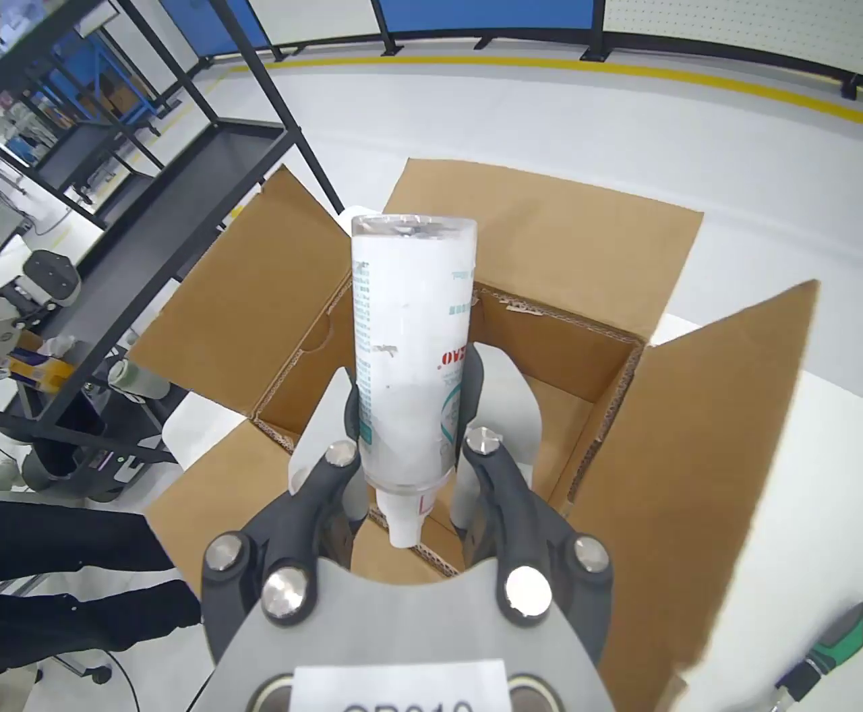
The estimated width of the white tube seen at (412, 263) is 3.2 cm.
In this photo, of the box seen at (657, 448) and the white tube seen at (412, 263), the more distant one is the box.
